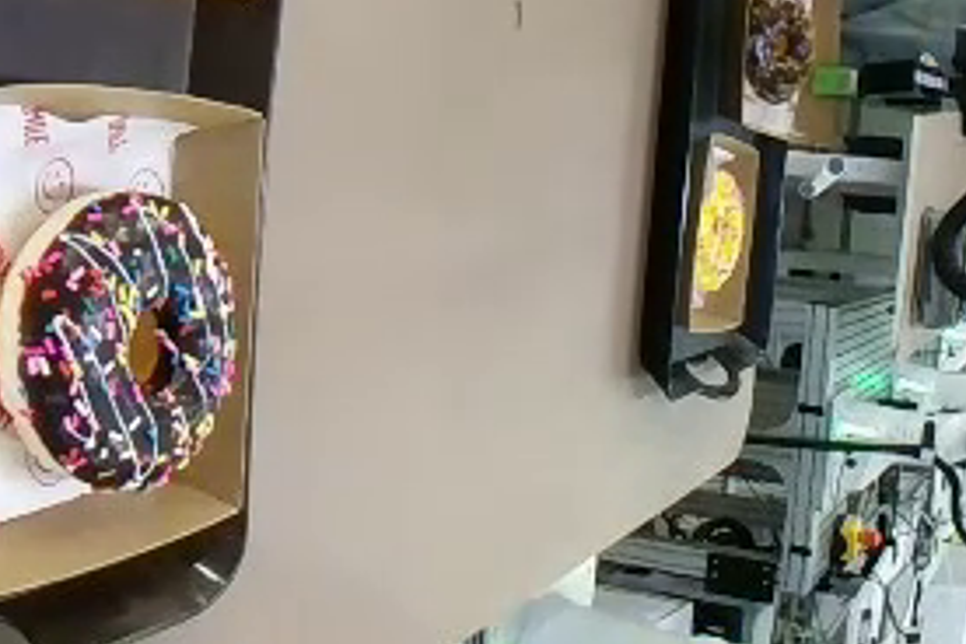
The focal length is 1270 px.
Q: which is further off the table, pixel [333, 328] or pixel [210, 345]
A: Pixel [210, 345]
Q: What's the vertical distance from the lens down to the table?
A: 12 inches
